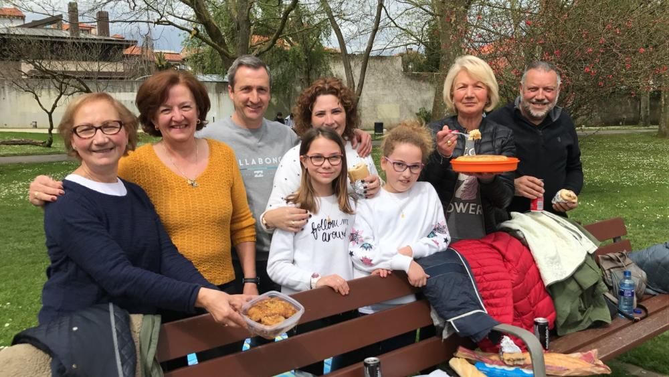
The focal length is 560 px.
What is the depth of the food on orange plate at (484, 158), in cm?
318.3
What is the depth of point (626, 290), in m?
3.783
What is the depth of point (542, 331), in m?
3.236
